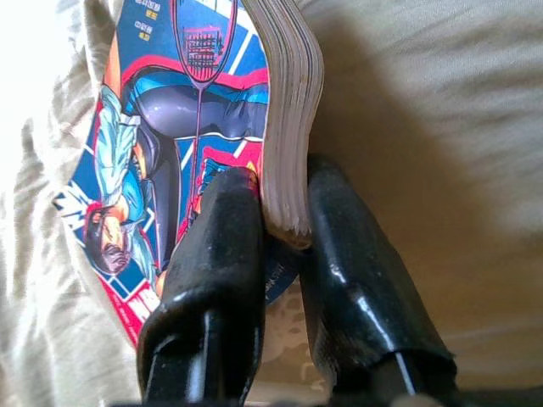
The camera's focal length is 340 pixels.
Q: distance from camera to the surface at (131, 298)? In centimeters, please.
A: Approximately 21.0 cm.
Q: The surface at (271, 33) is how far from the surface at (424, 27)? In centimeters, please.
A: Approximately 4.5 cm.
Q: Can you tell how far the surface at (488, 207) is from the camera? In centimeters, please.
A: Approximately 9.2 cm.
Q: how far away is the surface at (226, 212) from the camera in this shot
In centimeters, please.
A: Approximately 6.4 cm.
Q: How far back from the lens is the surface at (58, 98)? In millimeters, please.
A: Approximately 266 mm.
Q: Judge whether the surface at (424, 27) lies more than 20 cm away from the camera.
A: No.
